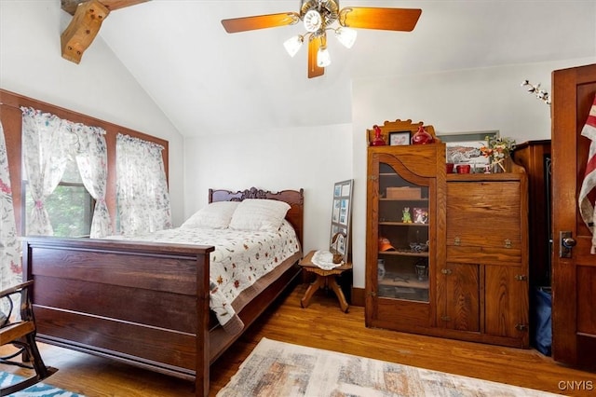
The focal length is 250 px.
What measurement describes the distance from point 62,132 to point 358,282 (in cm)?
341

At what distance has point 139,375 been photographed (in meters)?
1.60

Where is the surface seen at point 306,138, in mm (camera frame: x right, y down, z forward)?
(124, -841, 3457)

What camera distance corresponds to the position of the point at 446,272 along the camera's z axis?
207cm

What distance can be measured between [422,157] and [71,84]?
3.56 m

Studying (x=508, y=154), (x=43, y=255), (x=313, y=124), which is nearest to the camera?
(x=43, y=255)

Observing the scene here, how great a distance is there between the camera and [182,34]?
2.61m

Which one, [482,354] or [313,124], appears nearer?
[482,354]

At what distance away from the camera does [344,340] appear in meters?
2.01

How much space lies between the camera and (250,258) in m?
2.08

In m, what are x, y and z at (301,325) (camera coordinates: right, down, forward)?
(0.03, 1.15, 2.24)

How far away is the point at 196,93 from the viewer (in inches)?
130

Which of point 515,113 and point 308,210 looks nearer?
point 515,113

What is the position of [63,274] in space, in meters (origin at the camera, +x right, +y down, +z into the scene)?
(-1.55, 0.50, 1.63)

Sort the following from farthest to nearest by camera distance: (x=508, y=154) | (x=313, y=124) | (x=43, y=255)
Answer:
(x=313, y=124)
(x=508, y=154)
(x=43, y=255)

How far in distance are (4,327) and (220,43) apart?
9.19 feet

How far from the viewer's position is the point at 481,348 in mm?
1936

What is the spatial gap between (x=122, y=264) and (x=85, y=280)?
13.6 inches

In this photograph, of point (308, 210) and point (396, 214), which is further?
point (308, 210)

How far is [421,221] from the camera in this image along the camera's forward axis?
222cm

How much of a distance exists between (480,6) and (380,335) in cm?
285

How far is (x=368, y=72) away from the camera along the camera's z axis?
2652 mm

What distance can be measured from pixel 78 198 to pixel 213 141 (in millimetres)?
1858
